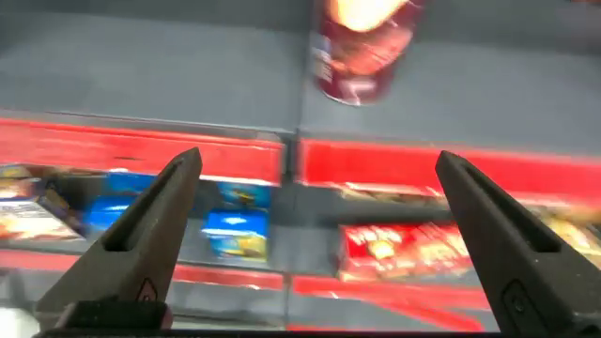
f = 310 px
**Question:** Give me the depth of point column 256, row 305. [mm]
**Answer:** 752 mm or so.

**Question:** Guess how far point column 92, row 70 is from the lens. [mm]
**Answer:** It's about 271 mm away.

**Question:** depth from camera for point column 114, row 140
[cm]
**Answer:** 24.4 cm, roughly.

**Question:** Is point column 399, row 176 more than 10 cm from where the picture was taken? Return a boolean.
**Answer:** True

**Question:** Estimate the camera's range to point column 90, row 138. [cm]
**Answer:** Looks like 24.4 cm.

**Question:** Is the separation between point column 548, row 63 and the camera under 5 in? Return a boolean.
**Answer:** False

